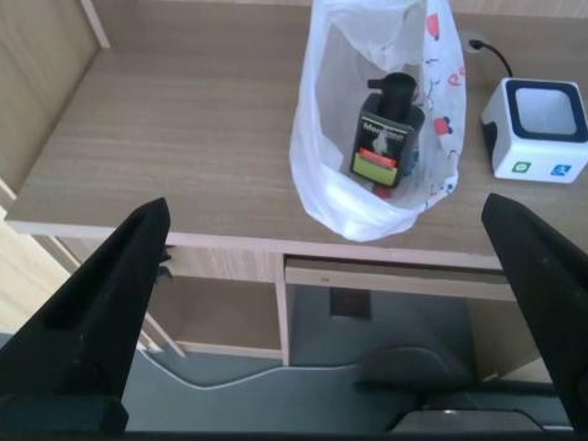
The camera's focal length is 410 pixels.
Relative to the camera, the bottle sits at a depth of 16 inches.
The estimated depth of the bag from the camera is 22 inches.
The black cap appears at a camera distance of 15 inches.
